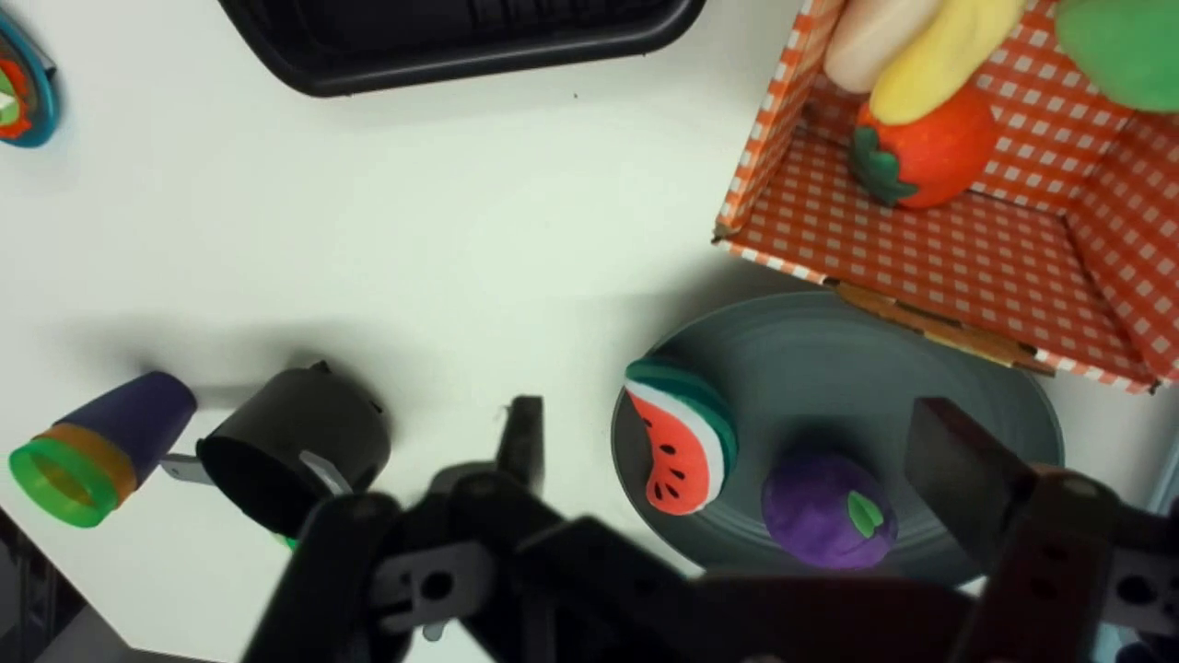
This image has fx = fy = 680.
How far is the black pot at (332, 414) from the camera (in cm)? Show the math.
Real size ~ 12.7 cm
Opposite edges: (236, 505), (369, 390)
Size in the image = sqrt((369 - 236)**2 + (505 - 390)**2) = 176 px
Distance = focal length * real size / size in the image = 680 * 12.7 / 176 = 49.1 cm
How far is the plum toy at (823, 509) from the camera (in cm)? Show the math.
Real size ~ 7.2 cm
Opposite edges: (761, 507), (893, 513)
Size in the image = sqrt((893 - 761)**2 + (513 - 507)**2) = 132 px
Distance = focal length * real size / size in the image = 680 * 7.2 / 132 = 37.1 cm
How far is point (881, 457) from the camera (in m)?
0.416
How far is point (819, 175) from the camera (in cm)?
29.9
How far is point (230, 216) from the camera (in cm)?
45.3
